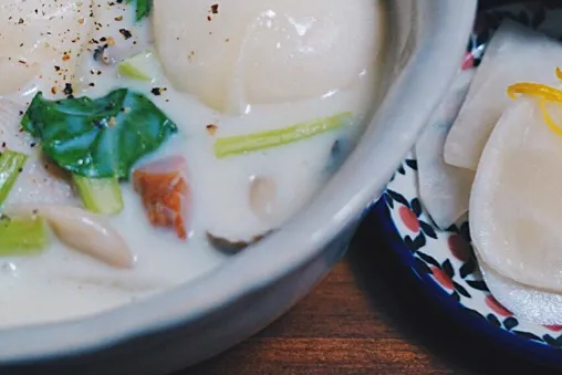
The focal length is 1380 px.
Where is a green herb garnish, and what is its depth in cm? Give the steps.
Position in the image: (97, 132)
Opposite edges: (22, 127), (174, 133)
Apparent size = sqrt((174 - 22)^2 + (133 - 127)^2) = 152 px
True size ≈ 3.0 cm
Distance from the camera = focal length * true size / apparent size = 1380 * 3.0 / 152 = 27.2 cm
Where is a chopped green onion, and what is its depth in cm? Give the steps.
Position in the image: (278, 136)
Opposite edges: (215, 150), (352, 114)
Apparent size = sqrt((352 - 215)^2 + (150 - 114)^2) = 142 px
True size ≈ 2.8 cm
Distance from the camera = focal length * true size / apparent size = 1380 * 2.8 / 142 = 27.2 cm
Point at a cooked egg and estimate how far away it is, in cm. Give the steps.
Position in the image: (264, 14)
Opposite edges: (154, 19), (380, 10)
Apparent size = sqrt((380 - 154)^2 + (19 - 10)^2) = 226 px
True size ≈ 4.7 cm
Distance from the camera = focal length * true size / apparent size = 1380 * 4.7 / 226 = 28.7 cm
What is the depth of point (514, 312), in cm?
30.2
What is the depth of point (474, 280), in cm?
30.8
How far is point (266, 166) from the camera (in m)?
0.27
